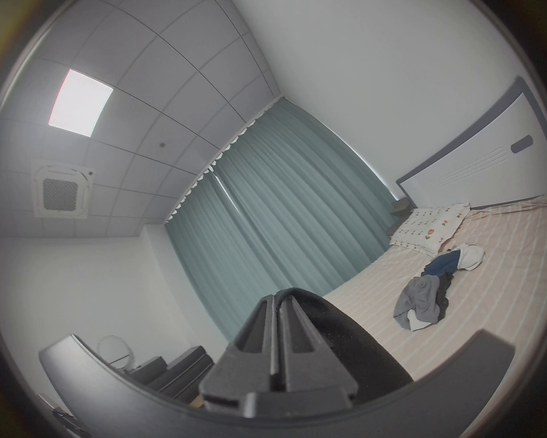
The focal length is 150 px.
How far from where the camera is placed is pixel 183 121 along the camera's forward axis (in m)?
1.439

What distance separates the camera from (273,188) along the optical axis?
1.934 m

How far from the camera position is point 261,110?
200.7cm

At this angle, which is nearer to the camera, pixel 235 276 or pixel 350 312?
pixel 350 312

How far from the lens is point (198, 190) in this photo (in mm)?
2409

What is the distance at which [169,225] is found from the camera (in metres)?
2.667

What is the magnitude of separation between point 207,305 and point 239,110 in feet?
10.417

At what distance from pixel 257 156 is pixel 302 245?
138.4cm

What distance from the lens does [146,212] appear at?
2138 millimetres

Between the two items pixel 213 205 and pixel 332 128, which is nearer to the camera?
pixel 332 128

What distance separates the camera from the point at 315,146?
1775 mm

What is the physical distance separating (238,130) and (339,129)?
4.994 feet

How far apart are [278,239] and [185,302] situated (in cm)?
192.7

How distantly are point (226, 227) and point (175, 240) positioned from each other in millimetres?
1336

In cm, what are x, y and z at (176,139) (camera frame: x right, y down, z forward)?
(-125.8, -103.7, 157.2)

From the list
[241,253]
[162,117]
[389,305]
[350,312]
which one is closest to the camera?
[389,305]

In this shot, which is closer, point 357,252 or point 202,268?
point 357,252

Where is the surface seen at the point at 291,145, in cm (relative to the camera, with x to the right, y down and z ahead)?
(25.6, -100.6, 188.0)

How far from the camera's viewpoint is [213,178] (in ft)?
7.532

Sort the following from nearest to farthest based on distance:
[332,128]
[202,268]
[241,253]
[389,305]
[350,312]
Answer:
[389,305], [350,312], [332,128], [241,253], [202,268]

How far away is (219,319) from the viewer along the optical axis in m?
2.150

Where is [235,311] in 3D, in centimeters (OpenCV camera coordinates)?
(-59.1, 144.1, 205.3)

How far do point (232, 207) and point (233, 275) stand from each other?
100.5 cm
